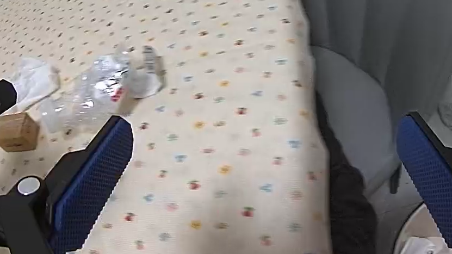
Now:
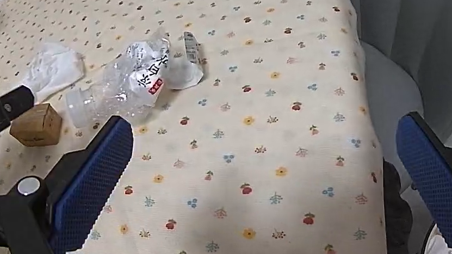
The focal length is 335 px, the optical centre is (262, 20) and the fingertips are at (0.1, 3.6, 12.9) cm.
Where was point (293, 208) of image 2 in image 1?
[234, 202]
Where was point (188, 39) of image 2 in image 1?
[147, 53]
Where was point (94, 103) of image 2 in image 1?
[65, 111]
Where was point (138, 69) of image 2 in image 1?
[102, 80]
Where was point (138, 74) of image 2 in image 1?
[102, 84]
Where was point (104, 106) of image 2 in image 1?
[74, 114]
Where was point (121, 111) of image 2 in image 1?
[88, 117]
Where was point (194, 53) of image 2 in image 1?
[152, 65]
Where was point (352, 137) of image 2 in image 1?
[291, 139]
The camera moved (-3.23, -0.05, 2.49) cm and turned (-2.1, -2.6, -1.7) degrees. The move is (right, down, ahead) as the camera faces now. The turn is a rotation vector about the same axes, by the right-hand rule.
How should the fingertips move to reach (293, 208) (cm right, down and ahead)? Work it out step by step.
Same point in image 1: (234, 202)
Lens distortion: too large to triangulate
Depth by eye ≈ 18.4 cm
Right of the camera ≈ 2.0 cm
Down from the camera ≈ 11.7 cm
Offset = (right, down, depth) - fingertips = (2.0, 11.7, 18.4) - (0.1, 3.6, 12.9) = (1.9, 8.1, 5.5) cm
Would the fingertips close on that exact spot? no
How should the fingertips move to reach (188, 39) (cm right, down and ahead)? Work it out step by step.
Same point in image 1: (147, 53)
Lens distortion: too large to triangulate
Depth by eye ≈ 29.2 cm
Right of the camera ≈ -6.6 cm
Down from the camera ≈ 1.7 cm
Offset = (right, down, depth) - fingertips = (-6.6, 1.7, 29.2) - (0.1, 3.6, 12.9) = (-6.7, -1.9, 16.3) cm
Would the fingertips close on that exact spot? no
